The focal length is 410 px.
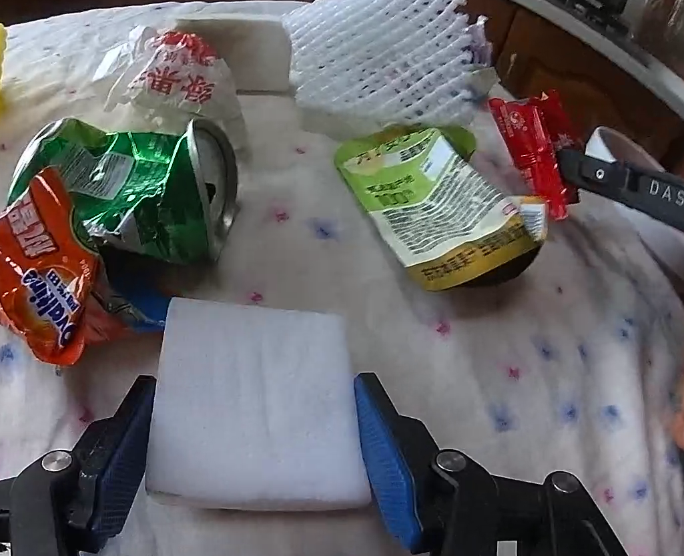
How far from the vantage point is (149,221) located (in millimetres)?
114

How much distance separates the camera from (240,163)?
7.56 inches

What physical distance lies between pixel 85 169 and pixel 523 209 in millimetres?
189

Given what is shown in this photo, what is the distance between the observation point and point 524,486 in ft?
0.245

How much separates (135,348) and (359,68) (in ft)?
0.568

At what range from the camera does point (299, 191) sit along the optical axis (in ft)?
0.624

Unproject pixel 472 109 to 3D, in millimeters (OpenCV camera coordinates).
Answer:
(73, -87, 199)

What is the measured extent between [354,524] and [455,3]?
237mm

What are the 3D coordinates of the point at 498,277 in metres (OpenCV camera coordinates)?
(0.064, 0.000, 0.159)

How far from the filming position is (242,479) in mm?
88

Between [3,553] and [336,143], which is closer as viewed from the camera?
[3,553]

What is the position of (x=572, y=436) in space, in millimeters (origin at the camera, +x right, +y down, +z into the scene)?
(103, 66, 148)

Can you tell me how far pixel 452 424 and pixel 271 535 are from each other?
7.3 cm

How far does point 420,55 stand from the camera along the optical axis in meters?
0.190

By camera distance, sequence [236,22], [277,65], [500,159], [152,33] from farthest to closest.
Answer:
[500,159], [277,65], [236,22], [152,33]

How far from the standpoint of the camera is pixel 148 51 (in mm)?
158

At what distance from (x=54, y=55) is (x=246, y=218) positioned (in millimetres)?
244

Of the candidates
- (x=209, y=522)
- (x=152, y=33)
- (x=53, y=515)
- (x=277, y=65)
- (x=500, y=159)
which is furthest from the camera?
(x=500, y=159)

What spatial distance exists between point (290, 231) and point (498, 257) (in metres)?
0.086

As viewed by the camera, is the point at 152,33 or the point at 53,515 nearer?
the point at 53,515

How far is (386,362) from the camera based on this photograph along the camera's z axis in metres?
0.146

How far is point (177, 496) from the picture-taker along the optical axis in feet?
0.265

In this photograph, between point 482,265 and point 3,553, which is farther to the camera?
point 482,265
